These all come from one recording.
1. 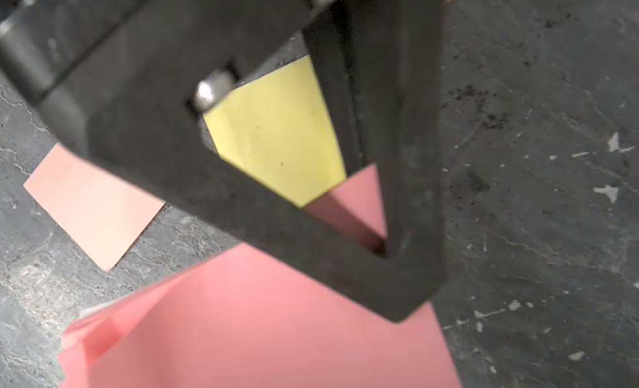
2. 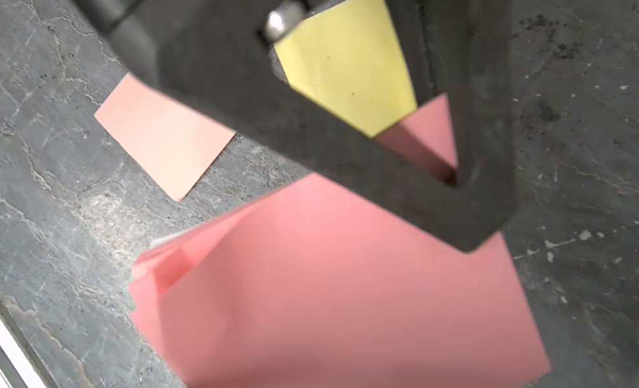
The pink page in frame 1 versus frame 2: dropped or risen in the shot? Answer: Dropped
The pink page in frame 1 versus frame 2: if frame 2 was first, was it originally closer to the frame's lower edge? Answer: No
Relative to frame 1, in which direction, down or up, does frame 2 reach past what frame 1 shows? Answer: Down
